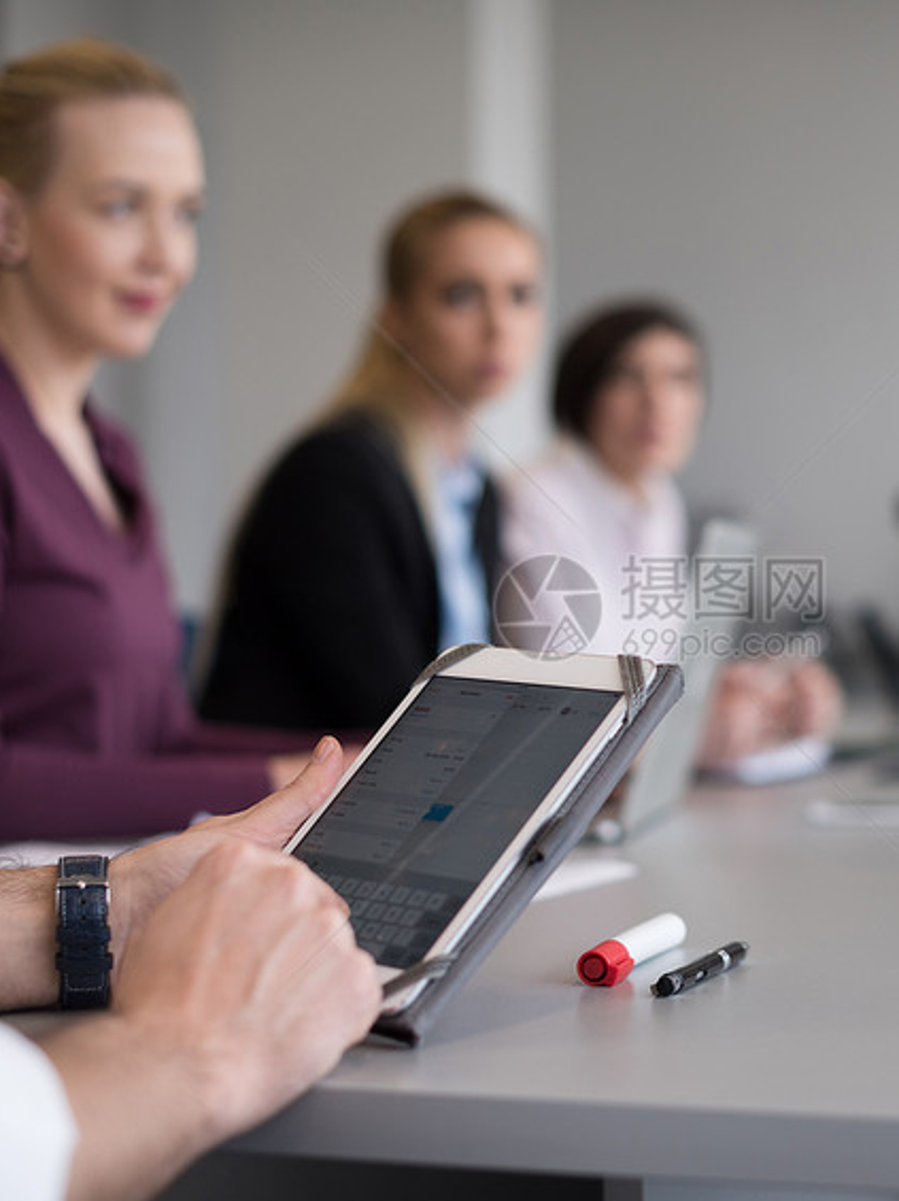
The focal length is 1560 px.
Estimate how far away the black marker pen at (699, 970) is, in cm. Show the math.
Edge pixels: (651, 994), (748, 947)
True size across the view ≈ 5.7 cm
Size in the image = √((748 - 651)² + (994 - 947)²) = 108 px
Distance from the camera = focal length × true size / size in the image = 1560 × 5.7 / 108 = 82.3 cm
